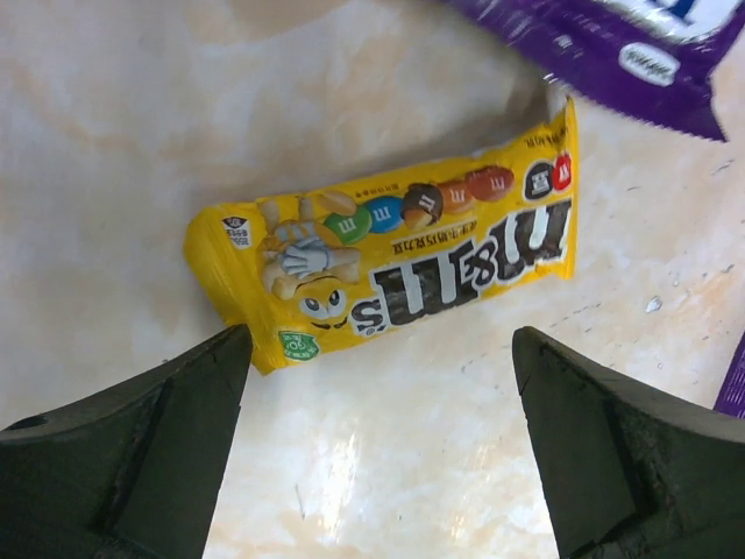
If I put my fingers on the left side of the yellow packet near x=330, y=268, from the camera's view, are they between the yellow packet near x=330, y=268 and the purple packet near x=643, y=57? no
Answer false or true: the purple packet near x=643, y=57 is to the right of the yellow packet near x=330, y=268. true
